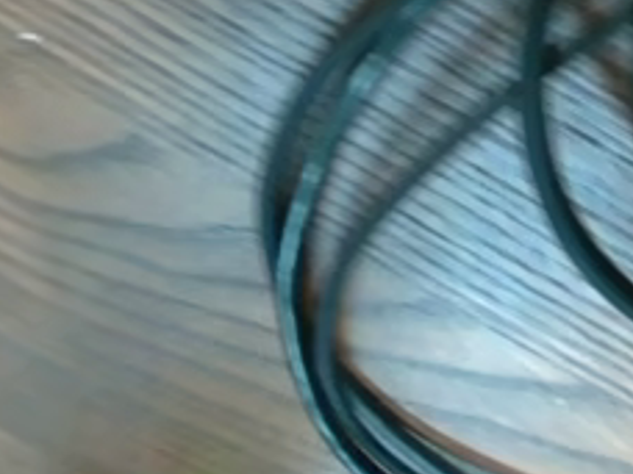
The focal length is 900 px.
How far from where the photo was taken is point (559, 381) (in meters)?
0.166

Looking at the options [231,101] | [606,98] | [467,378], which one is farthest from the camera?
[467,378]

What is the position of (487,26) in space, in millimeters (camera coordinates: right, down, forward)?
(24, -30, 129)

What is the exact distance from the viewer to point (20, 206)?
18.7 centimetres

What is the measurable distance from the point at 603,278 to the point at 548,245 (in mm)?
10

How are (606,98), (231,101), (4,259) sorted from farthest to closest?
(4,259) → (231,101) → (606,98)

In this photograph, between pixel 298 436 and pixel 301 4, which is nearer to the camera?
pixel 301 4

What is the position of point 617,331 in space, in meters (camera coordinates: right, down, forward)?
(0.052, 0.016, 0.155)

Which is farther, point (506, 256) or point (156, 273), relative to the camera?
point (156, 273)

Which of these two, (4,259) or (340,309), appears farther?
(4,259)

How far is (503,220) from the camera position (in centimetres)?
14.8

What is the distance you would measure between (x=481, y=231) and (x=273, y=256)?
4.0cm

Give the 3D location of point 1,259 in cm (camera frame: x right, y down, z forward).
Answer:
(-7.0, 0.5, 20.0)

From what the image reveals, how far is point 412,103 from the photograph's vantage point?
0.141m

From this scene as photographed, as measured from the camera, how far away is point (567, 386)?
0.546 ft

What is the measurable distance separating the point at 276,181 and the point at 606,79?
0.192ft

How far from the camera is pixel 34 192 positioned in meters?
0.183

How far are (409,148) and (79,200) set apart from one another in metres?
0.071

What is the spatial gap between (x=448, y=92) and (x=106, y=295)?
9.4 cm

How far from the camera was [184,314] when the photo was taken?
0.190 metres

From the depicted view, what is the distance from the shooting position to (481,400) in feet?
0.578

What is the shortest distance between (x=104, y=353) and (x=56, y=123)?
0.205 ft

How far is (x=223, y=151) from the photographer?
6.28 inches
